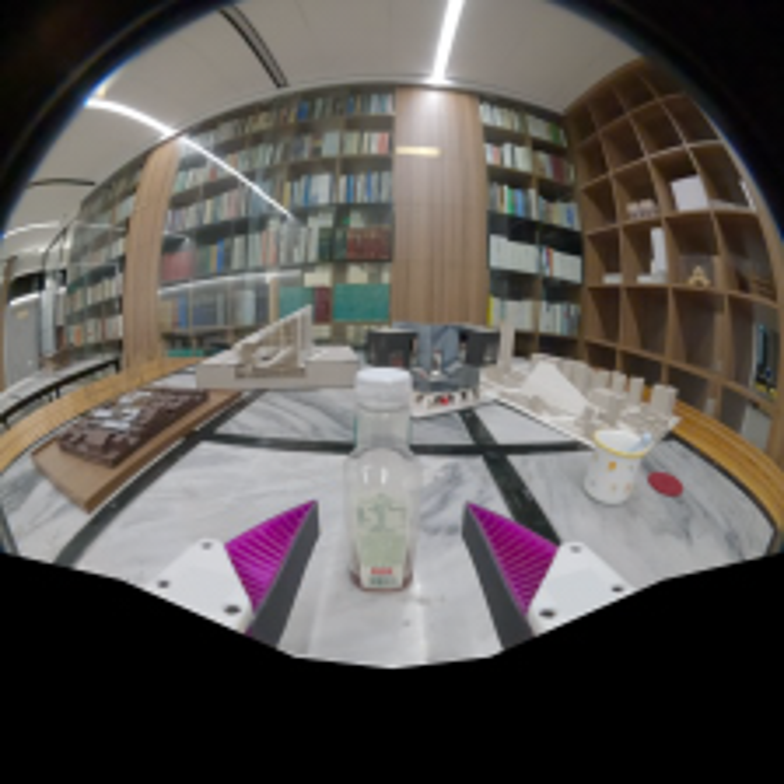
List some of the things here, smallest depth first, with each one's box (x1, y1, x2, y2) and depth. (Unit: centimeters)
1. clear glass bottle: [343, 368, 420, 592], 21.7 cm
2. white cup: [584, 430, 651, 504], 34.2 cm
3. white architectural model: [483, 340, 679, 444], 75.0 cm
4. white architectural model: [196, 304, 360, 388], 90.4 cm
5. wooden bookshelf: [158, 84, 396, 357], 207.0 cm
6. wooden bookshelf: [480, 94, 616, 357], 214.7 cm
7. book: [280, 287, 312, 318], 228.3 cm
8. book: [312, 287, 332, 322], 228.9 cm
9. book: [332, 284, 388, 322], 229.7 cm

